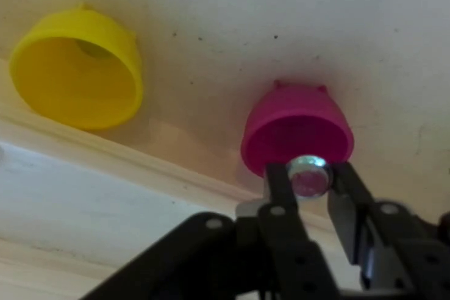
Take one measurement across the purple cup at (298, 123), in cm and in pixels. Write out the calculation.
Real span ~ 5.1 cm
Edge pixels: (243, 133), (344, 115)
Span in pixels = sqrt((344 - 243)**2 + (133 - 115)**2) = 103 px
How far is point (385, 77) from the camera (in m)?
0.244
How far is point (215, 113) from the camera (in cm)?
26.5
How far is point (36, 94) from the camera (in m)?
0.214
